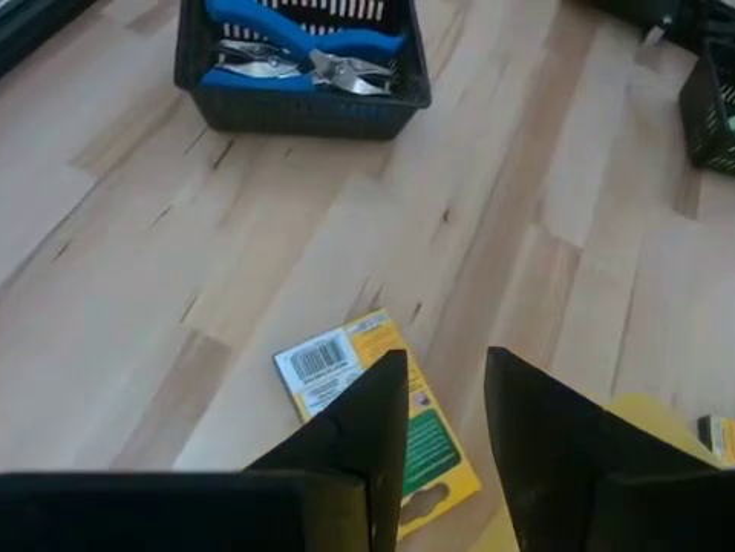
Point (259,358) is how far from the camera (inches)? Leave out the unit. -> 11.3
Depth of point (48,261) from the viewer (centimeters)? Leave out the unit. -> 29.3
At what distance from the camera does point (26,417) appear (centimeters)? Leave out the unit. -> 25.7
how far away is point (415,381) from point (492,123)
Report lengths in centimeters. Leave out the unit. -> 22.5
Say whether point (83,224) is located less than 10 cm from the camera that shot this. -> No
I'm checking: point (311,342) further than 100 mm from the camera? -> Yes
